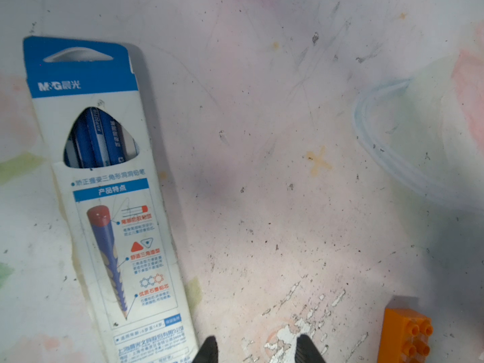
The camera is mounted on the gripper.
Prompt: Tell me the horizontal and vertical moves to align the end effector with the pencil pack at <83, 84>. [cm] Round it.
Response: Left 9 centimeters; up 9 centimeters.

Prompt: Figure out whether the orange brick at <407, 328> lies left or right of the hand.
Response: Right.

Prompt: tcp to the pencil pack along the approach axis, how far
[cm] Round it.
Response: 7 centimeters.

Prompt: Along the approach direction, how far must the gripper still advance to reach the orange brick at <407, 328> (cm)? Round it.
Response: 6 centimeters.

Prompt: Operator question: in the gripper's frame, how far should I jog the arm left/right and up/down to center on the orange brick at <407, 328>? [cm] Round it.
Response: Right 12 centimeters; down 8 centimeters.

